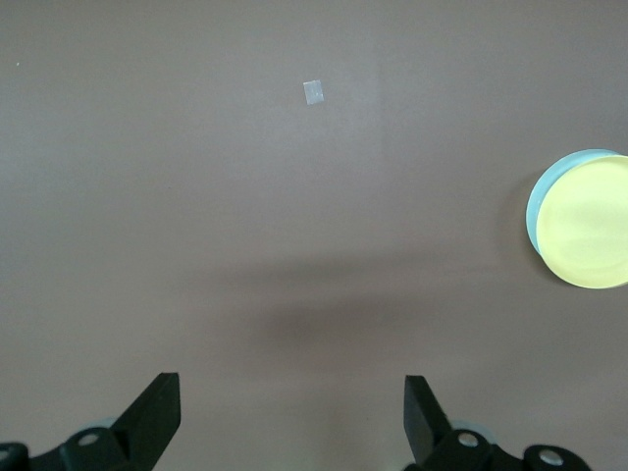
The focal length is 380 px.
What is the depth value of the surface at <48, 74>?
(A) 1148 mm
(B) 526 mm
B
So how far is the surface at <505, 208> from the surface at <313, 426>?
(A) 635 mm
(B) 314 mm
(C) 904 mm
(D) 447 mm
D
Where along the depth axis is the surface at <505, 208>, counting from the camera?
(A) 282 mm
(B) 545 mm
B
